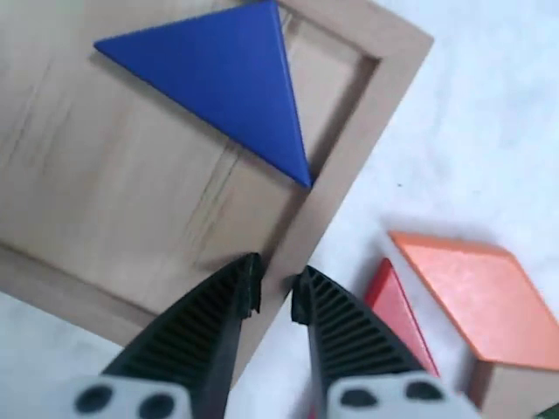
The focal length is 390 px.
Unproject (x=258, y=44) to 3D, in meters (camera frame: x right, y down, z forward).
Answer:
(-0.008, -0.043, 0.102)

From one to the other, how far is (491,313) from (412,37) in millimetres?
89

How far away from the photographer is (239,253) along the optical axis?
0.414ft

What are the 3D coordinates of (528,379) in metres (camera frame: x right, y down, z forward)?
(0.081, 0.057, 0.133)

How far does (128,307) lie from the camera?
13.0cm

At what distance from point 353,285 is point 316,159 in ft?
0.147

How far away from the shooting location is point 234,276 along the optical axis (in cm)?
11.2

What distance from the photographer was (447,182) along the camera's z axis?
0.115 meters

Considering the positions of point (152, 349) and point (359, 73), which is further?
point (359, 73)

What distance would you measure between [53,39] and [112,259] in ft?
0.217

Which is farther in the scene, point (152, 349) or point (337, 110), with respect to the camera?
point (337, 110)

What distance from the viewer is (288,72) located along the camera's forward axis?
0.345 feet

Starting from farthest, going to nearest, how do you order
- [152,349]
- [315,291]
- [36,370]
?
[36,370], [315,291], [152,349]

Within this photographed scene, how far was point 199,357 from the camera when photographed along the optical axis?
0.284 ft

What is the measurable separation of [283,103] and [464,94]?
0.049 m

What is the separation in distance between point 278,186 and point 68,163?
0.064m

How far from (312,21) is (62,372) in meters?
0.145

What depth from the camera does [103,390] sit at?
0.244 feet

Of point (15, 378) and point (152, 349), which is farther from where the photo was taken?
point (15, 378)

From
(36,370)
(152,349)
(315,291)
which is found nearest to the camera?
(152,349)

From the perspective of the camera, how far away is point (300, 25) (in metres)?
0.106

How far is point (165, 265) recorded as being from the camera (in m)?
0.128

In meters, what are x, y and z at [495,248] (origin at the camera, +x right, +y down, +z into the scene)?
(0.064, 0.012, 0.122)
